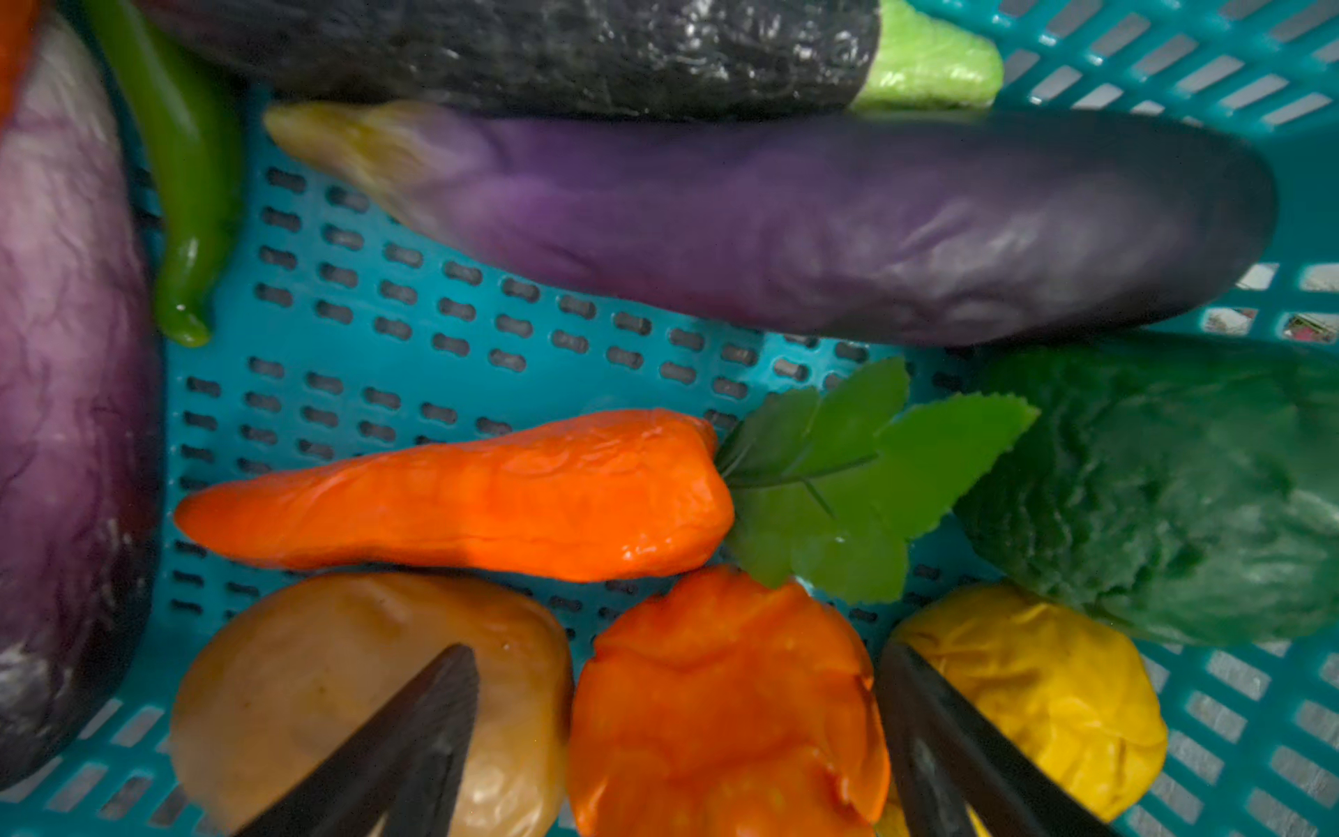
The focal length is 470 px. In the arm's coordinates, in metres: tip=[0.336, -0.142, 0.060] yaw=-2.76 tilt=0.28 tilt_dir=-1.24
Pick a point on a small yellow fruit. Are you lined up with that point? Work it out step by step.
Small yellow fruit: pixel (1048, 672)
Going straight down, the gripper lands at: (669, 643)
Offset right in the image ≈ 0.084 m
Offset up in the image ≈ -0.007 m
Image right, in the arm's axes = (cos(yaw), sin(yaw)) = (cos(-2.76), sin(-2.76)) = (-0.928, -0.372)
Image up, in the arm's axes = (-sin(yaw), cos(yaw)) = (0.372, -0.928)
Move = offset right × image right + offset up × image up = 0.084 × (-0.928, -0.372) + (-0.007) × (0.372, -0.928) = (-0.081, -0.025) m
Goal = tip + move = (0.336, -0.142) + (-0.081, -0.025) = (0.255, -0.167) m
Length of the move = √((-0.081)² + (-0.025)²) = 0.085 m
Lined up (within 0.02 m)? 0.085 ≥ 0.02, so no
